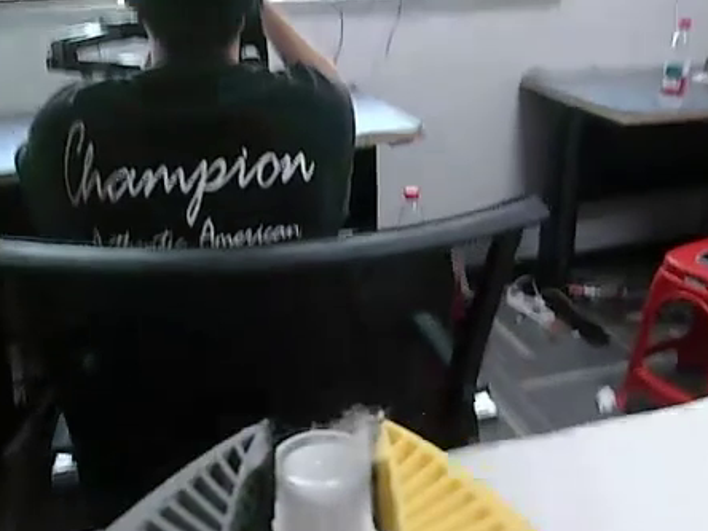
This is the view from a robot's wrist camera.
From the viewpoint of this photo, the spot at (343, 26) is 208 cm away.
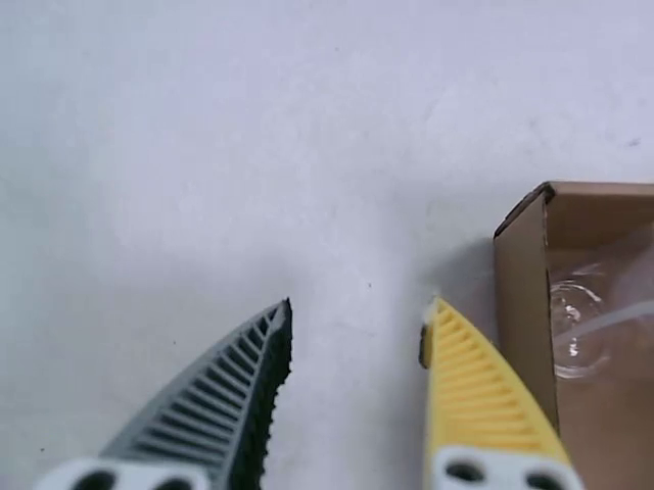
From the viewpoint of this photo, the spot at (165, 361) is 19 cm away.
